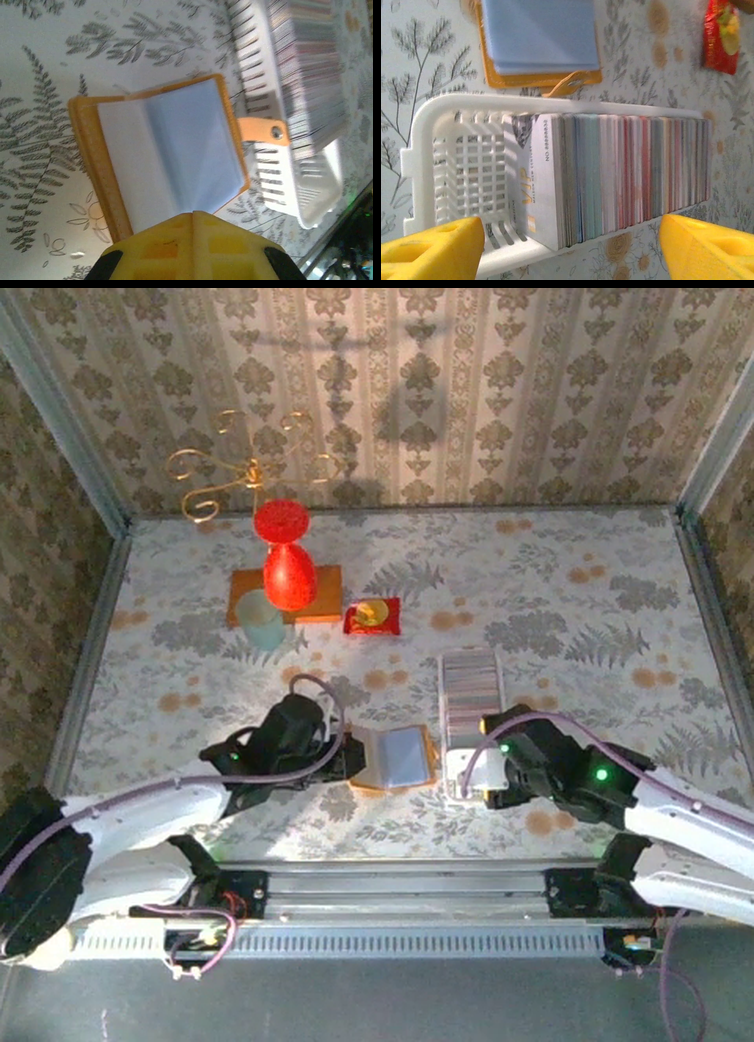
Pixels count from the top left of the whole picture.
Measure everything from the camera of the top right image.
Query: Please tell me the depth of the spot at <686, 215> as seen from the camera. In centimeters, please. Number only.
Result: 31.7
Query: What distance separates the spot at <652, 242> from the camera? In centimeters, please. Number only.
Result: 27.9
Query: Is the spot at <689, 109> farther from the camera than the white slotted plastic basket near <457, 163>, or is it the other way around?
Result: spot at <689, 109>
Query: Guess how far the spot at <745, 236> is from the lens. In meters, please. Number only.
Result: 0.069
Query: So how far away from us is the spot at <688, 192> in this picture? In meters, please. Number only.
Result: 0.214
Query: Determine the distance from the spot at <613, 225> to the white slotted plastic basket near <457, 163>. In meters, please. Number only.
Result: 0.120
